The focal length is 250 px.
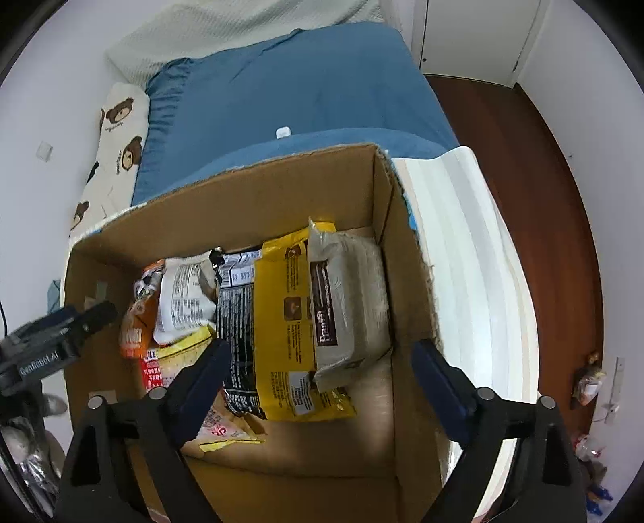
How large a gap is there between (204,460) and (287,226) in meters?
0.26

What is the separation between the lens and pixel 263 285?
0.18 meters

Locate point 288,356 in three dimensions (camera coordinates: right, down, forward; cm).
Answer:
(-2.2, 5.8, 16.3)

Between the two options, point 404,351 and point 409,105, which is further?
point 409,105

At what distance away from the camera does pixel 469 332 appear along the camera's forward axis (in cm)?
17.7

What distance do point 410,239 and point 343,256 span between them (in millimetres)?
57

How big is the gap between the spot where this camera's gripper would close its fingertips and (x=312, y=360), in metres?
0.04

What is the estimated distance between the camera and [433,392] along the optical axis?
82 mm

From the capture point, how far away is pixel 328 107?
628 mm

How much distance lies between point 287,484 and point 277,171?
0.810 feet

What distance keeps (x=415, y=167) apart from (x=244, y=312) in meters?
0.21

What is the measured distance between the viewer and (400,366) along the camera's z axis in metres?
0.15

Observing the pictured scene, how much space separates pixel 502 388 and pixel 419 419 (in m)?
0.12

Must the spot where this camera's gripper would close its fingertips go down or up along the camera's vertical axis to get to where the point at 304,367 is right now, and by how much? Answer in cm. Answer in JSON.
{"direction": "down", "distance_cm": 2.7}

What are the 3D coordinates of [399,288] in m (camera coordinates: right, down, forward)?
(0.046, 0.010, 0.140)

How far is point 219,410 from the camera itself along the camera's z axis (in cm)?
17.7

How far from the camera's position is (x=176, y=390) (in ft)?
0.23

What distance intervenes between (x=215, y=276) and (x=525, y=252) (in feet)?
4.08

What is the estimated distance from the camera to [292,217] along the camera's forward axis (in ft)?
0.58

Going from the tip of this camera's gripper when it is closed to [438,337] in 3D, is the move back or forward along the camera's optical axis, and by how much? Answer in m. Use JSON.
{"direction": "back", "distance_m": 0.032}

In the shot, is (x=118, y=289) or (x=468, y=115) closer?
(x=118, y=289)

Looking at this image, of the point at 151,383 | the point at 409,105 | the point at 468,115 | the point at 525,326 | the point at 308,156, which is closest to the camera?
the point at 308,156

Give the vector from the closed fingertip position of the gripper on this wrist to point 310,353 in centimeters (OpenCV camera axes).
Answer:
(-0.7, 1.8, 3.1)

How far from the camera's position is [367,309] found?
0.516ft

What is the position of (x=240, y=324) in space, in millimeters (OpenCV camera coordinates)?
(-61, 40, 181)

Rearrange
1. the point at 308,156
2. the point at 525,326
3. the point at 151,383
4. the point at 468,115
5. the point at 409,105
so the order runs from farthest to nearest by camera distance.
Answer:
the point at 468,115 → the point at 409,105 → the point at 151,383 → the point at 525,326 → the point at 308,156

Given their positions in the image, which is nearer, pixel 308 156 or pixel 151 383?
pixel 308 156
